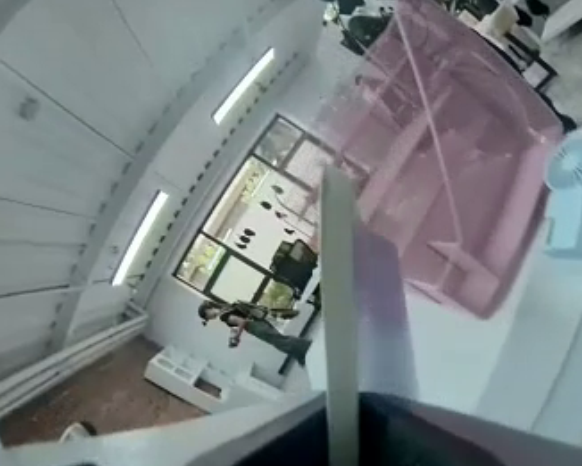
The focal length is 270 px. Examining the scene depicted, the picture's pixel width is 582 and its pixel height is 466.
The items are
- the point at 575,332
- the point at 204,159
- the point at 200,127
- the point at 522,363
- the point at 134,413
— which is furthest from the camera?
the point at 204,159

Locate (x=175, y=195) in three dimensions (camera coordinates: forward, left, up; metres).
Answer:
(4.200, 1.777, 0.589)

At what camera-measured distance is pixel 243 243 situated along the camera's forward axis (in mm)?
4973

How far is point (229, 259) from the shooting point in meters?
4.92

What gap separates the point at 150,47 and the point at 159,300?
12.506 ft

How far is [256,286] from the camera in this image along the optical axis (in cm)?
488.2

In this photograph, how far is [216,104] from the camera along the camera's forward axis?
3.66 metres

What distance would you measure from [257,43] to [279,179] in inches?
92.01

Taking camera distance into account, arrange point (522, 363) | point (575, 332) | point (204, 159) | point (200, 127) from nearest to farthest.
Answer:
point (575, 332) → point (522, 363) → point (200, 127) → point (204, 159)

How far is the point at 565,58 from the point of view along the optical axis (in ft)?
4.95

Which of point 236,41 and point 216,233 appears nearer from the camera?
point 236,41

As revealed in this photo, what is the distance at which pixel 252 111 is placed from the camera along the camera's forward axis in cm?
474.9

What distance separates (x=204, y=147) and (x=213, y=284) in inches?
90.81

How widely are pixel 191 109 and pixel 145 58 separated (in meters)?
0.86

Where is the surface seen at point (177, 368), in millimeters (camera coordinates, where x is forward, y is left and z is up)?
(3573, 1691, -1868)

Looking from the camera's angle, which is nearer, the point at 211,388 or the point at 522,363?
the point at 522,363

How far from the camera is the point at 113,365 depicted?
10.662 feet

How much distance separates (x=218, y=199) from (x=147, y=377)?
122.21 inches

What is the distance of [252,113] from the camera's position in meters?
4.75

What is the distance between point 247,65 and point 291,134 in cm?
166.0

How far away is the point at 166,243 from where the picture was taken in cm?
457.6

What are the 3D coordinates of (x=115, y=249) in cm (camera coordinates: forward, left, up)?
(329.4, 224.4, -15.5)

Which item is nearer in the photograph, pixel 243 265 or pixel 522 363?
pixel 522 363
